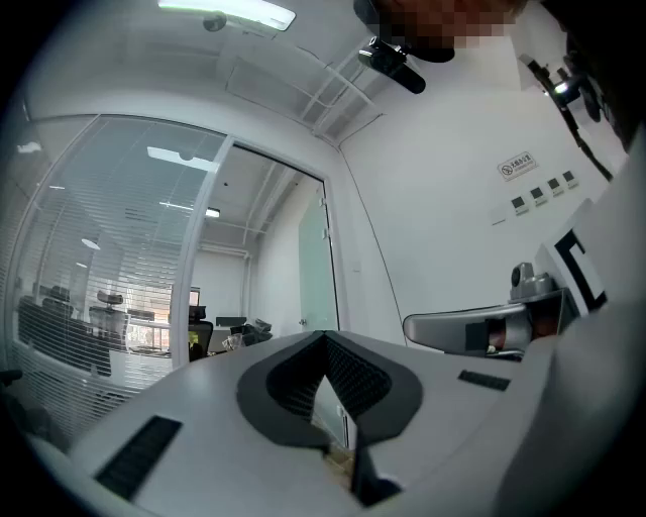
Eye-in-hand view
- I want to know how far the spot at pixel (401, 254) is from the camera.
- ~96.4 cm.
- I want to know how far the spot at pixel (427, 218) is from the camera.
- ~83.0 cm.
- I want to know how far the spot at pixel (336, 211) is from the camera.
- ~132.1 cm.
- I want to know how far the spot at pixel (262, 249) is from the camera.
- ~390.2 cm.
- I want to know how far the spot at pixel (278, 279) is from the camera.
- ~274.7 cm.
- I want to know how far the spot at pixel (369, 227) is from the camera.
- ~121.2 cm.
